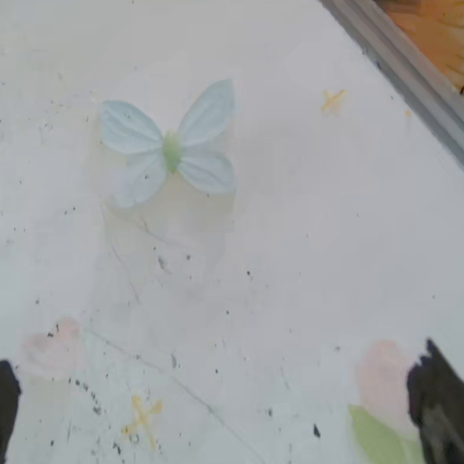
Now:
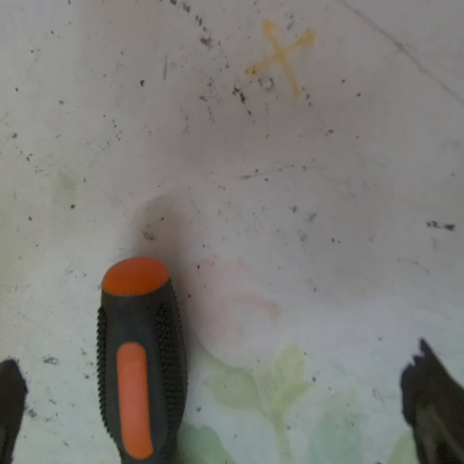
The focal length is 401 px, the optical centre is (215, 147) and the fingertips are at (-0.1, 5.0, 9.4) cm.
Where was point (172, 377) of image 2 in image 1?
out of view
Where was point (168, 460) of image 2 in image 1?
out of view
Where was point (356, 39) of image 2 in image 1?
[186, 405]
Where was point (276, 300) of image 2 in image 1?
out of view
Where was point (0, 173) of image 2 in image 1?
out of view
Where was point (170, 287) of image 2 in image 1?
out of view
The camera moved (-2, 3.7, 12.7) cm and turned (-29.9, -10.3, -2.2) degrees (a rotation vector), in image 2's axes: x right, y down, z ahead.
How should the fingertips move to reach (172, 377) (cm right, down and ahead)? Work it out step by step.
Match in image 1: out of view, so can't triangulate
Depth ≈ 13.3 cm
Right of the camera ≈ -1.4 cm
Down from the camera ≈ 7.1 cm
Offset = (right, down, depth) - fingertips = (-1.4, 7.1, 13.3) - (-0.1, 5.0, 9.4) = (-1.3, 2.1, 3.9) cm
If I closed now, would that point be between the fingertips? no
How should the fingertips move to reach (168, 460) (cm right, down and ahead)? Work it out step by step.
Match in image 1: out of view, so can't triangulate
Depth ≈ 13.9 cm
Right of the camera ≈ -1.6 cm
Down from the camera ≈ 10.1 cm
Offset = (right, down, depth) - fingertips = (-1.6, 10.1, 13.9) - (-0.1, 5.0, 9.4) = (-1.5, 5.1, 4.5) cm
If I closed now, would that point be between the fingertips? no
